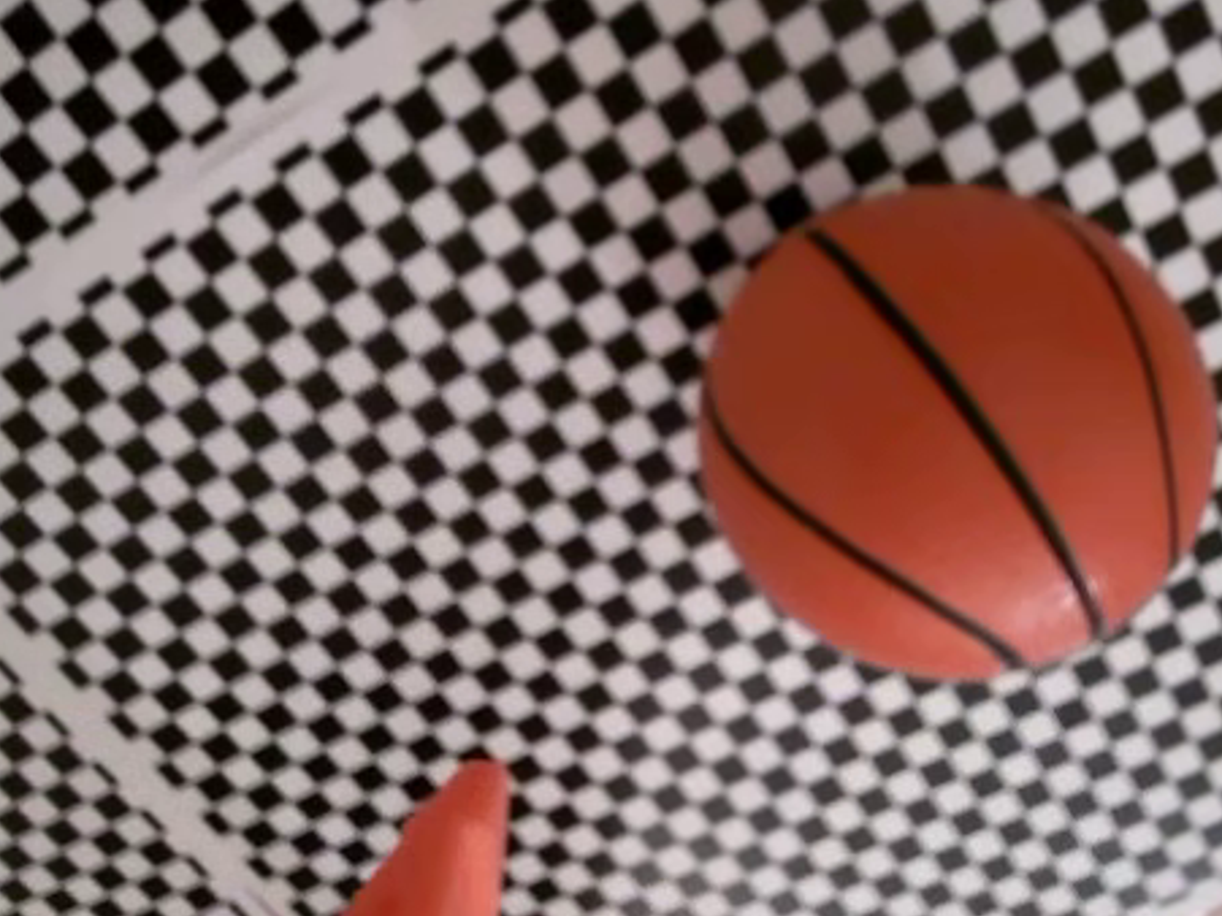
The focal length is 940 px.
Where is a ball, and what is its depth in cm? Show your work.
Pixel: (957, 432)
Edges: (700, 432), (1215, 432)
Apparent size = 1215 - 700 = 515 px
True size ≈ 5.7 cm
Depth = focal length × true size / apparent size = 940 × 5.7 / 515 = 10.4 cm
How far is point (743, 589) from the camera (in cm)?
16.1
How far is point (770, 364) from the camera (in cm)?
10.6
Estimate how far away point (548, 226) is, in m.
0.136
